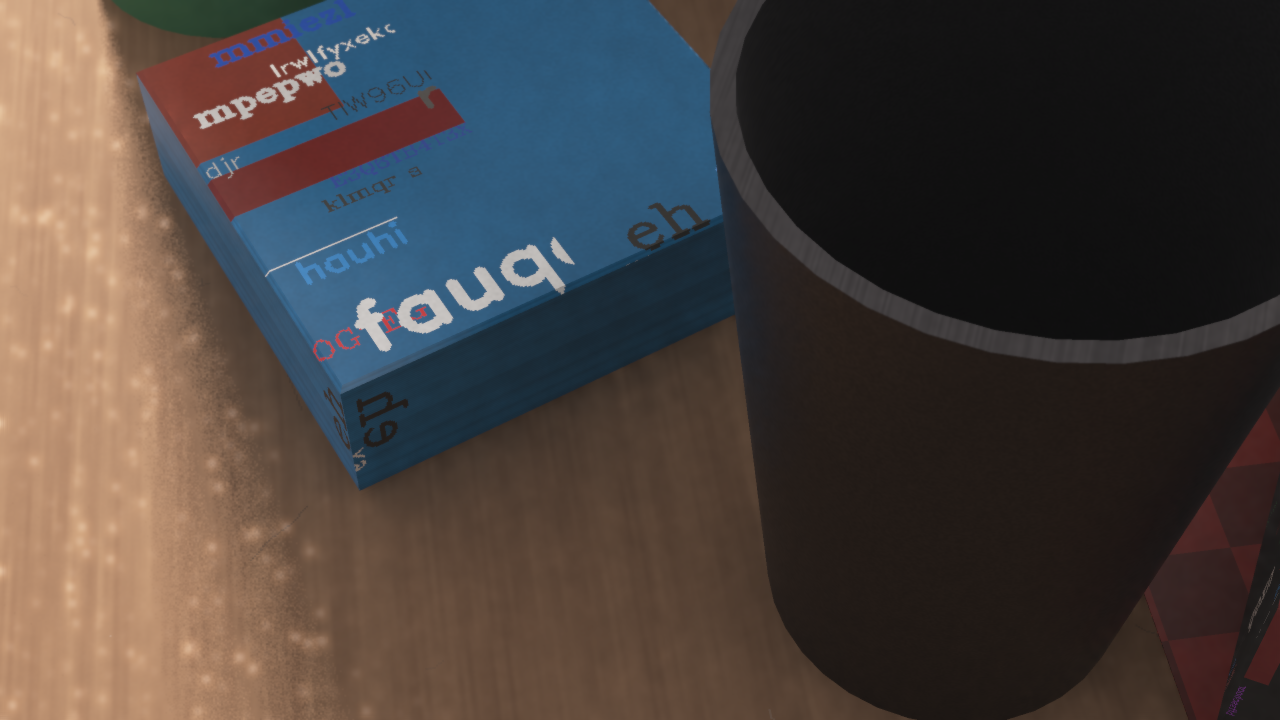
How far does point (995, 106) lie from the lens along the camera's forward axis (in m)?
0.26

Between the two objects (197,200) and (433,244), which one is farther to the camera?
(197,200)

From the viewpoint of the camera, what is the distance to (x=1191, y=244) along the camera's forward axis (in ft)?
0.85

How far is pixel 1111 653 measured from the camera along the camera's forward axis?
0.939 ft

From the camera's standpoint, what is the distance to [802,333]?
0.704ft

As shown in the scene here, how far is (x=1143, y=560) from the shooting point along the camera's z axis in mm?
245

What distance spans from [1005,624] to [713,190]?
0.09 metres

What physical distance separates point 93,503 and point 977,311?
140mm

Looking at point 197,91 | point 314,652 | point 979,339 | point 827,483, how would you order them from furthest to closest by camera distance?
point 197,91 > point 314,652 > point 827,483 > point 979,339

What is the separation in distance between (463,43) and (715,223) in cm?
5.9

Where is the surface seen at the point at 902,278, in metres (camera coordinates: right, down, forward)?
(0.039, -0.012, 0.284)

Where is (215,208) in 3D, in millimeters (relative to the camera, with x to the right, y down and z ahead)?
(-69, -25, 313)

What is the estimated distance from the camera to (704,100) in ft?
1.05

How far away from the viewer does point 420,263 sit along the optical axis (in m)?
0.30

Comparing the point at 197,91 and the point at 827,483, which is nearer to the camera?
the point at 827,483

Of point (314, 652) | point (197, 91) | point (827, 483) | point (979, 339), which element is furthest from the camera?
point (197, 91)

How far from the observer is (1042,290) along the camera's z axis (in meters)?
0.28

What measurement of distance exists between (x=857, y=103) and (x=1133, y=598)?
0.250ft

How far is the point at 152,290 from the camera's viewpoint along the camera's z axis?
33.1 cm

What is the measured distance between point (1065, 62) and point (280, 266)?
12.2 centimetres

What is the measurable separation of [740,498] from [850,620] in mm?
45

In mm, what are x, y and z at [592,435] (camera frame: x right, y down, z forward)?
(-8, 12, 311)

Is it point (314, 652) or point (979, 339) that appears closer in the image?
point (979, 339)
